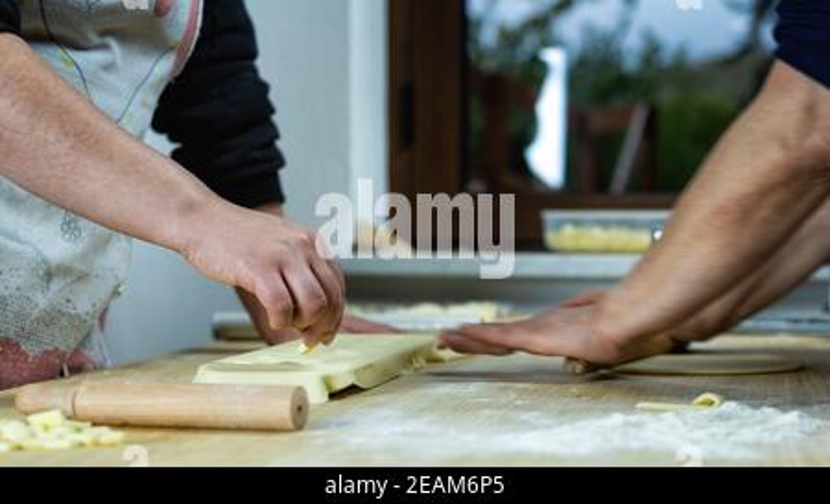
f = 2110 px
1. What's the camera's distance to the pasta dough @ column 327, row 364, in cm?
174.1 centimetres
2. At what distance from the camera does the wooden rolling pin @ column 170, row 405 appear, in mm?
1518 millimetres
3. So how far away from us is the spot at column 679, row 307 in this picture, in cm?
169.8 centimetres
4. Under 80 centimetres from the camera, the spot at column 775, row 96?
nope
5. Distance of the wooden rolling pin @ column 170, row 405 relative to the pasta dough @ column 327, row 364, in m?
0.246 metres
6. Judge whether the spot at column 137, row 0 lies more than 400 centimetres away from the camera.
nope
